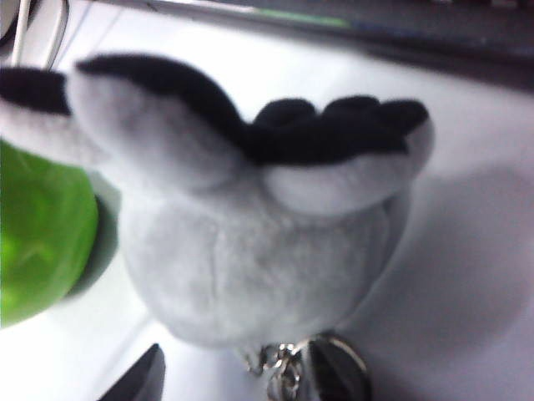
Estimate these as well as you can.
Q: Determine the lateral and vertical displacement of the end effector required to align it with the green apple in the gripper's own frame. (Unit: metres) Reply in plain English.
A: That's 0.066 meters to the left and 0.010 meters up.
